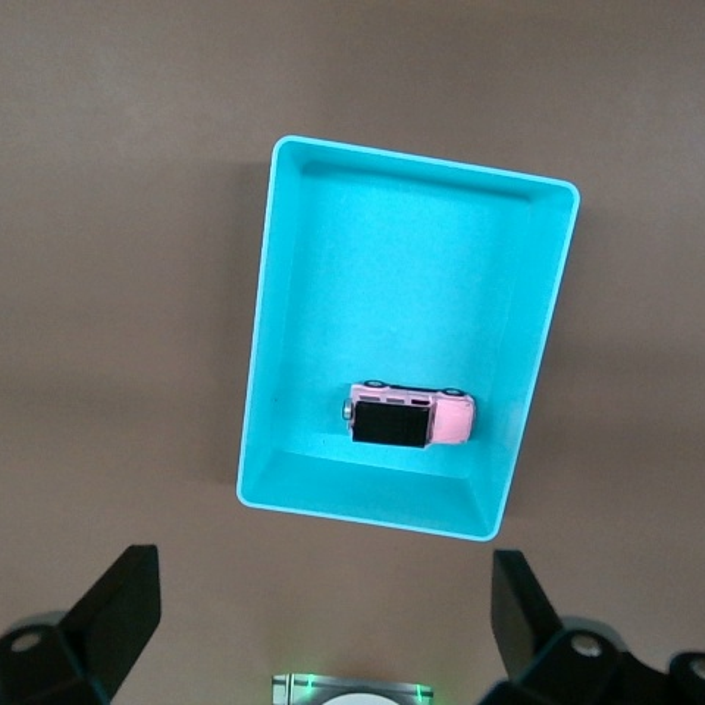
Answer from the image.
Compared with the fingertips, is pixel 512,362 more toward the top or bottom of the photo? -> top
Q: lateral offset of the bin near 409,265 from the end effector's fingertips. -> right 5.3 cm
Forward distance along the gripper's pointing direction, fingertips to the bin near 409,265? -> 38.3 cm
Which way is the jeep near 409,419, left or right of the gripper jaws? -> right
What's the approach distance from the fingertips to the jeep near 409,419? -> 36.0 cm
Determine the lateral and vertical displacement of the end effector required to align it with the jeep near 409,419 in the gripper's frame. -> right 5.2 cm, down 4.2 cm
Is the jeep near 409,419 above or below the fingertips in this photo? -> above
